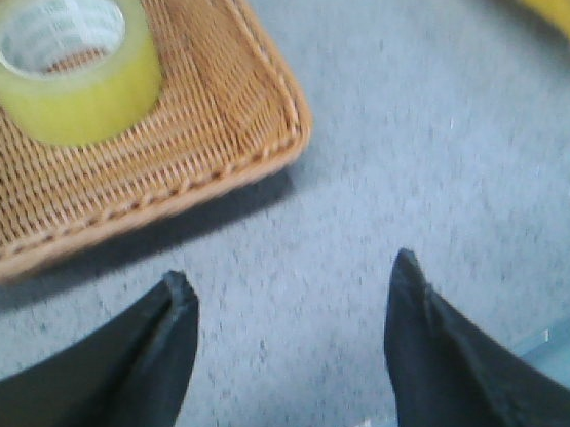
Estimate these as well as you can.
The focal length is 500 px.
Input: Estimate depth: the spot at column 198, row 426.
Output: Depth: 10.8 inches.
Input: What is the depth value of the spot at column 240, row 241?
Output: Roughly 12.9 inches from the viewpoint.
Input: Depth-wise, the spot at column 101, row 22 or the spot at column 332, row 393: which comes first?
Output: Should be the spot at column 332, row 393.
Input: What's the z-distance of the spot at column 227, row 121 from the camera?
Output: That's 14.3 inches.
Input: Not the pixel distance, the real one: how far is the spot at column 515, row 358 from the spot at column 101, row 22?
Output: It comes to 14.5 inches.
